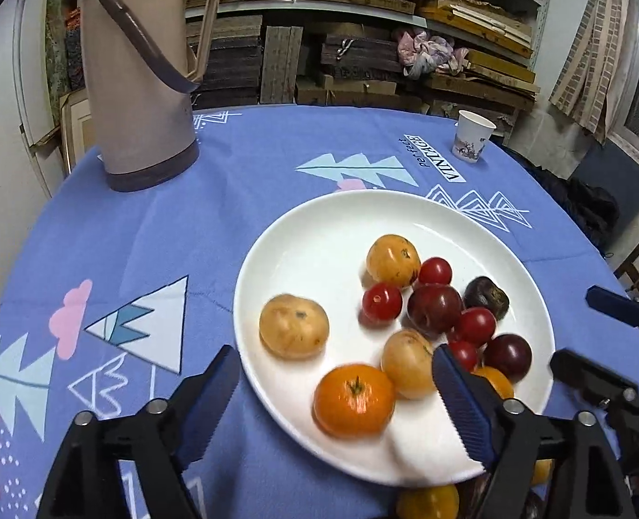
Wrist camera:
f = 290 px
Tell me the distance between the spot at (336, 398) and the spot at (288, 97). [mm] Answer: roughly 1366 mm
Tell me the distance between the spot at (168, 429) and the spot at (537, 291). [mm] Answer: roughly 281 mm
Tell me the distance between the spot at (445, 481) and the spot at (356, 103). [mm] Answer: roughly 1398 mm
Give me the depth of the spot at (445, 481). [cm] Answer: roughly 10.7 cm
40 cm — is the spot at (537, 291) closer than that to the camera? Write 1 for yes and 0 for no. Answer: 1
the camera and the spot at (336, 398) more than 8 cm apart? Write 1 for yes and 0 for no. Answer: 1
